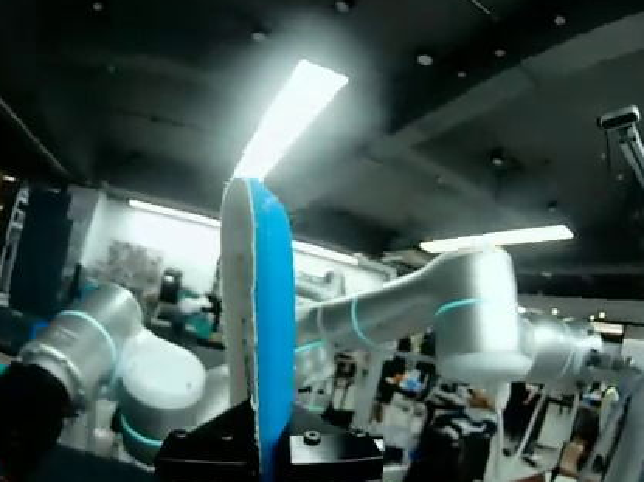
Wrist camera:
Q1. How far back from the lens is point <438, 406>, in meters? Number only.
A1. 1.899

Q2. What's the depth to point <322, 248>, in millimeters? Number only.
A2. 4864

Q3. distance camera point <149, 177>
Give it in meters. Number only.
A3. 4.432

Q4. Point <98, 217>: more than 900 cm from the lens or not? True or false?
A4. False

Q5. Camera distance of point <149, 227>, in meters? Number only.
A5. 4.385

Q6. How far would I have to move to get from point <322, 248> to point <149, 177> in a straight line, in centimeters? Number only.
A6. 283.5

